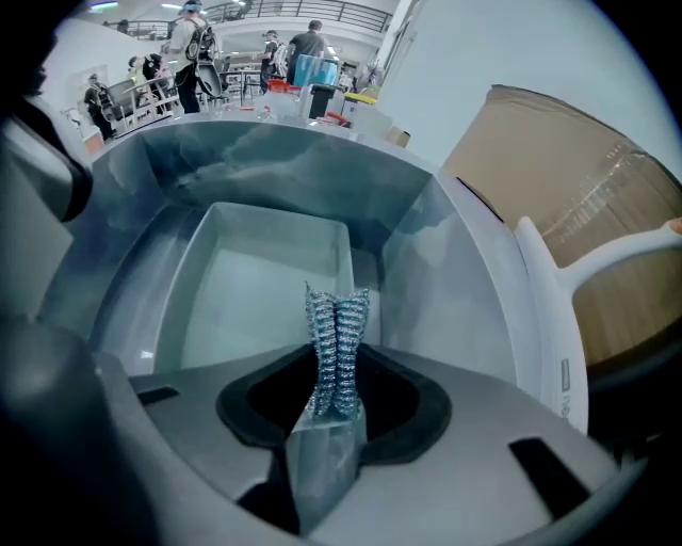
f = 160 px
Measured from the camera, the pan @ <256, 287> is 0.157 m away.
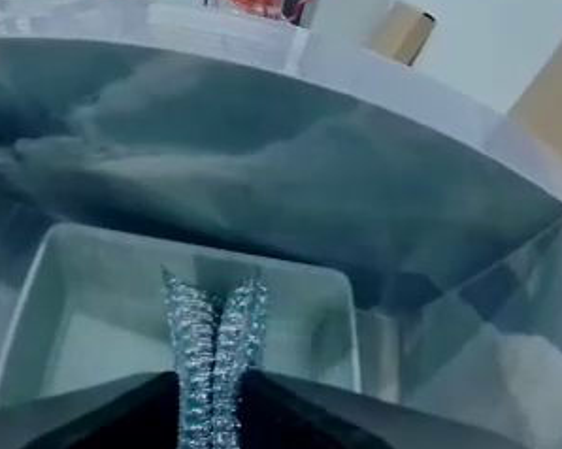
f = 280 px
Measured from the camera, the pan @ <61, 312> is 0.114 m away.
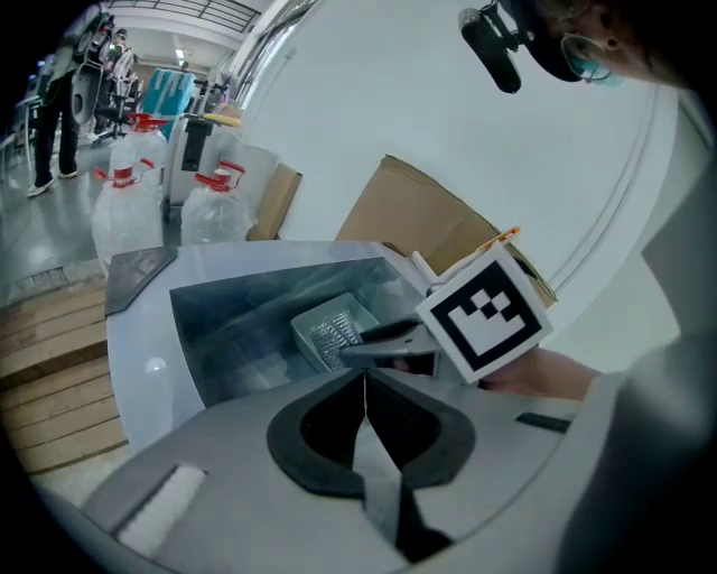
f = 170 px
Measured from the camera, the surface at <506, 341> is 0.080 m away.
